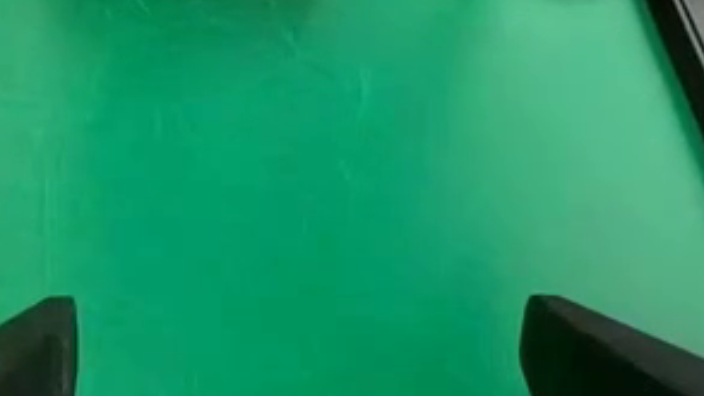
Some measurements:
**Question:** Give an estimate of the distance between point (448, 195) and point (570, 164). Use cm. Roughly is fine. Answer in a sentence.
**Answer:** I get 10 cm.

**Question:** Give an estimate of the distance between point (171, 378) and point (476, 39). Use cm. Roughly is fine. Answer in a sentence.
**Answer:** I get 29 cm.

**Question:** Give an estimate of the distance between point (133, 186) and point (532, 346). Use cm. Roughly is fine. Answer in a sentence.
**Answer:** I get 20 cm.

**Question:** Point (448, 195) is how far from the camera (cm)? Roughly is fine. Tell me briefly.
**Answer:** Roughly 38 cm.

**Question:** Can you tell if point (476, 39) is closer to the camera than point (171, 378)?
**Answer:** No.

**Question:** Could you figure out which of point (570, 164) and point (133, 186) is farther away? Answer in a sentence.
**Answer:** I'd go with point (570, 164).

